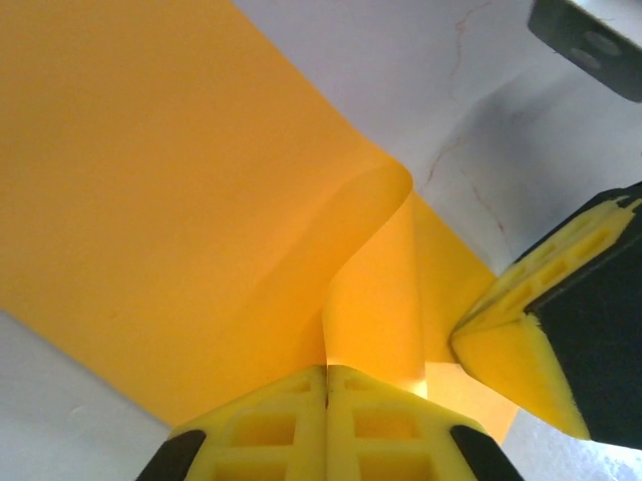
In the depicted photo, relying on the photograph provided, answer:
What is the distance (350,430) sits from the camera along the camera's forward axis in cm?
6.4

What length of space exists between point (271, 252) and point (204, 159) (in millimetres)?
32

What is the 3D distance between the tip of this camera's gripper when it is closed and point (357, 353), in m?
0.027

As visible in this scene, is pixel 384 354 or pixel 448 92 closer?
pixel 384 354

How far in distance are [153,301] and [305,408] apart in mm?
52

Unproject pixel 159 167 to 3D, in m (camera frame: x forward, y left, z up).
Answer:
(0.104, 0.043, 0.019)

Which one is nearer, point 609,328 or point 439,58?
point 609,328

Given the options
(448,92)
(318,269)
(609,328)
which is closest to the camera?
(609,328)

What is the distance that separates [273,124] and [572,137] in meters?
0.129

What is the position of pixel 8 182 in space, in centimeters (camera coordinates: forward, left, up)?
(9.2, 7.3, 1.3)

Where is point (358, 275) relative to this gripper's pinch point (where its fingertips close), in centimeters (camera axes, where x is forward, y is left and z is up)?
(2.8, -1.0, 2.4)

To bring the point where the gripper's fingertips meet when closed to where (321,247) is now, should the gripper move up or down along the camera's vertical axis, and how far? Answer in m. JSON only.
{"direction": "up", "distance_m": 0.033}

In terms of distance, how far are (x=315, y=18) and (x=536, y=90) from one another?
0.096m

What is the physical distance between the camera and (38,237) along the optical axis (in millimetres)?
93

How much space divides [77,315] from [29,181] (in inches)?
1.33

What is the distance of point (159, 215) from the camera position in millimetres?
103

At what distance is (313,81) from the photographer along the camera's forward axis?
4.84 inches

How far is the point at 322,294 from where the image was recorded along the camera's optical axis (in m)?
0.117

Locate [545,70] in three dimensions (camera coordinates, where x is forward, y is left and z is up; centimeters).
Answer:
(16.2, -9.3, 7.1)

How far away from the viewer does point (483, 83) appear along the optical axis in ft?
0.489

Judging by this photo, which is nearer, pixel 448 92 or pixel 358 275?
pixel 358 275

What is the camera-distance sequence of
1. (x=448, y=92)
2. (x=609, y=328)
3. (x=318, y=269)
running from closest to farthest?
(x=609, y=328)
(x=318, y=269)
(x=448, y=92)

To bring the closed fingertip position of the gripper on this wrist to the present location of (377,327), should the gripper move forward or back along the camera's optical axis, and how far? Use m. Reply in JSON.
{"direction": "forward", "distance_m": 0.028}

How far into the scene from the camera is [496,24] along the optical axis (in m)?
0.155

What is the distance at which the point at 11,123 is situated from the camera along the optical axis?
9.3cm

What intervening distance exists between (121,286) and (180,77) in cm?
5.8

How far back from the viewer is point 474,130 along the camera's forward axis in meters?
0.145
